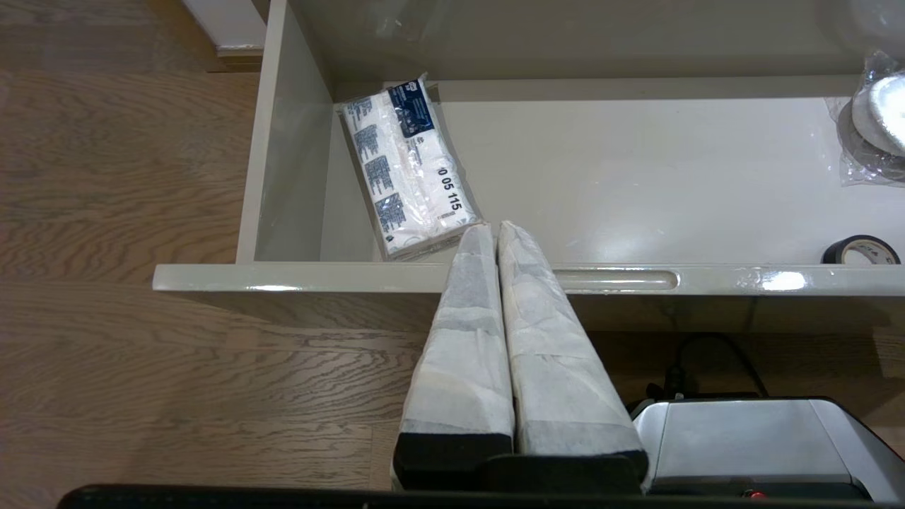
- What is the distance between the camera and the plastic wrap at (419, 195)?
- The plastic wrap at (419, 195) sits about 49.2 cm away.
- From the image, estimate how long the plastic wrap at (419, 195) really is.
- close to 19.4 cm
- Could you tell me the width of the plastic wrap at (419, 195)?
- I'd put it at 10.0 cm.
